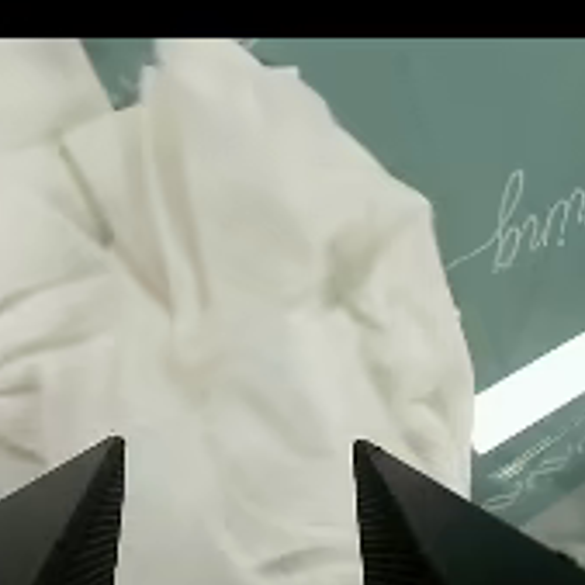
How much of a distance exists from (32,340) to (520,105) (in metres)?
0.232

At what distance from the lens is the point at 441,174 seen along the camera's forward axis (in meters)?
0.361

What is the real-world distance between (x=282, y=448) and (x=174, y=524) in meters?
0.053

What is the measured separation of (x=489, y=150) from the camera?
1.219 ft

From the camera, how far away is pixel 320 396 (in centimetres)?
34.3

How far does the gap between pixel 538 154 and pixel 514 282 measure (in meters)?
0.059

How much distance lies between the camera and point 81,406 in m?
0.300

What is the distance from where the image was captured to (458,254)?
1.222 feet

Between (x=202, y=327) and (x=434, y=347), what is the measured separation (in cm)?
11.0

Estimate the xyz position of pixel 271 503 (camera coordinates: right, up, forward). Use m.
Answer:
(-0.008, -0.087, 0.339)

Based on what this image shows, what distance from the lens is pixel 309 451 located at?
0.344m

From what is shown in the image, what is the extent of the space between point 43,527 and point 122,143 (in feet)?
0.759

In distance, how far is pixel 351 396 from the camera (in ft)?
1.150

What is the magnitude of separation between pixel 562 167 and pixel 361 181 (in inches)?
4.29

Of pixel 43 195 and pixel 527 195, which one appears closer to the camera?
pixel 43 195

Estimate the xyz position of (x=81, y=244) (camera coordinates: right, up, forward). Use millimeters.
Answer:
(-75, 17, 294)

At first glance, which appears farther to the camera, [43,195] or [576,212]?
[576,212]

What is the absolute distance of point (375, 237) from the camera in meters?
0.348

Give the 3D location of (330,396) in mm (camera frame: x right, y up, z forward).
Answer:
(16, -43, 346)

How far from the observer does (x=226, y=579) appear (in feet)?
1.093
